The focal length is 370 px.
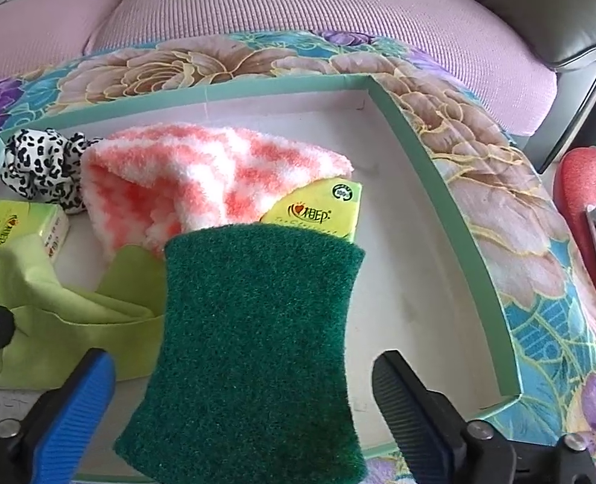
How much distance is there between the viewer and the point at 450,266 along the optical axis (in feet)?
0.632

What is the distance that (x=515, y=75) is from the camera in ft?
1.679

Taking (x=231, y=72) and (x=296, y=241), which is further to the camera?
(x=231, y=72)

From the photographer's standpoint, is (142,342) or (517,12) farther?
(517,12)

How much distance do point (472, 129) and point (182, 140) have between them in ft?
0.766

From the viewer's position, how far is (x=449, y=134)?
26.5cm

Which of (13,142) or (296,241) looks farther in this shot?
(13,142)

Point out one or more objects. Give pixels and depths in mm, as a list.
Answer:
- lime cloth (64, 314): 138 mm
- green-and-yellow sponge (251, 356): 111 mm
- shallow green-rimmed tray (444, 199): 198 mm
- pink-white fluffy cloth (197, 181): 155 mm

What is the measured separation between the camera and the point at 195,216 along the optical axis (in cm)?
15.4

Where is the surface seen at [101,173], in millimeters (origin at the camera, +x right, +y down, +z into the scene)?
(-103, -37, 174)

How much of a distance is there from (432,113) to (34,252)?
29.9cm

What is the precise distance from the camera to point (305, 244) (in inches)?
5.33

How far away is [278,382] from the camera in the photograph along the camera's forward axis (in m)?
0.107

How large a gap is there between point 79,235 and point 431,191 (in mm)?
209

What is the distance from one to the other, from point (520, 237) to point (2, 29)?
2.486 ft

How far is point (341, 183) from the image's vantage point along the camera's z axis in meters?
0.195

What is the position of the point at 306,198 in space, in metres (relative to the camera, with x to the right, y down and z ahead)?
(0.005, -0.022, 0.187)

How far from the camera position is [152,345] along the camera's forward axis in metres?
0.143
